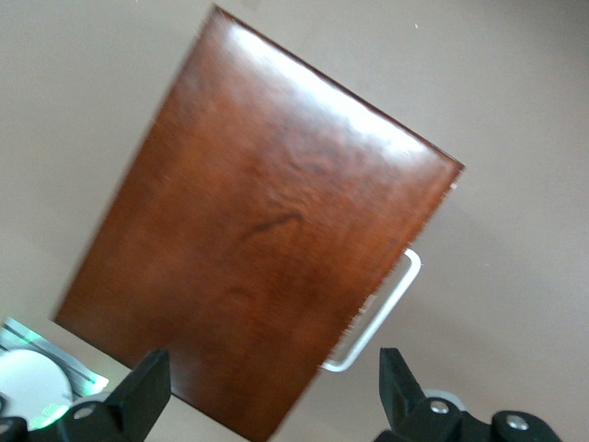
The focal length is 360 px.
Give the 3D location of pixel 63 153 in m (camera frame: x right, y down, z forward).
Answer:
(-0.364, -0.111, 0.549)

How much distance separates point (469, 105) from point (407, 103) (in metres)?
0.086

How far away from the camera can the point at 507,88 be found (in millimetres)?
484

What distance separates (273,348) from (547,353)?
454 mm

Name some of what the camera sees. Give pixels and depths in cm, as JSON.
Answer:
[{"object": "handle", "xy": [380, 314], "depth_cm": 54.2}]

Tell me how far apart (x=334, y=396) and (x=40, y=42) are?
2.313 ft

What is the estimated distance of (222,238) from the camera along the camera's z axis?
0.333m

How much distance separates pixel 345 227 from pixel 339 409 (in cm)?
39.7

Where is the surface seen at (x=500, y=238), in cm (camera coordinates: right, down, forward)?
(29.6, 1.9, 51.7)

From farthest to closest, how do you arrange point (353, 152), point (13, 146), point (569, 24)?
point (13, 146)
point (569, 24)
point (353, 152)

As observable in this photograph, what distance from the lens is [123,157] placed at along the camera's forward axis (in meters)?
0.543

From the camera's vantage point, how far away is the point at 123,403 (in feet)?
0.374

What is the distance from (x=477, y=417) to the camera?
1.855ft

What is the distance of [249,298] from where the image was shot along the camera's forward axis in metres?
0.340

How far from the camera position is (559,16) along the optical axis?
46.5cm

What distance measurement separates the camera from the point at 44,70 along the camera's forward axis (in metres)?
0.529

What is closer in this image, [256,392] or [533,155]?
[256,392]

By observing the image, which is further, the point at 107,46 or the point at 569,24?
the point at 107,46
